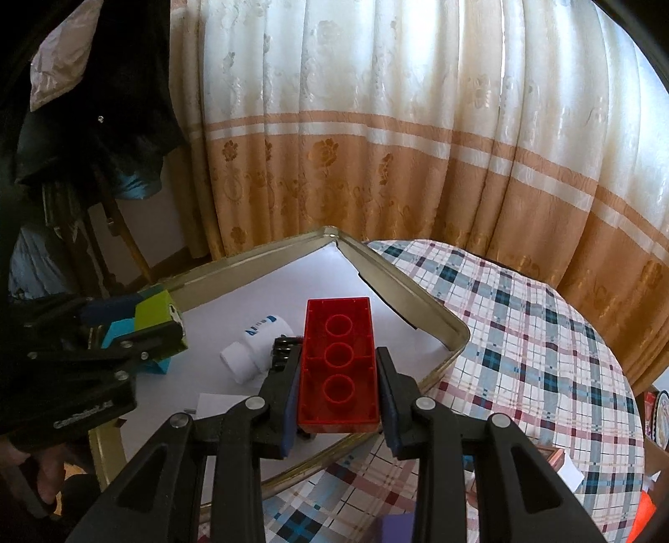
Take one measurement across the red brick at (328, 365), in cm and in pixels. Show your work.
Actual size ≈ 3.1 cm
Edge pixels: (300, 367), (376, 364)
Size in the image = √((376 - 300)² + (367 - 364)²) = 76 px
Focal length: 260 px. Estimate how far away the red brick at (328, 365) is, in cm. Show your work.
Depth = focal length × actual size / size in the image = 260 × 3.1 / 76 = 10.6 cm
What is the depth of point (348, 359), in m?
0.108
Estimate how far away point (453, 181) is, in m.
0.469
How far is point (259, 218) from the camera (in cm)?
91.0
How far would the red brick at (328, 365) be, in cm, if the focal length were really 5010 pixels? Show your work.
Depth = focal length × actual size / size in the image = 5010 × 3.1 / 76 = 204.4 cm
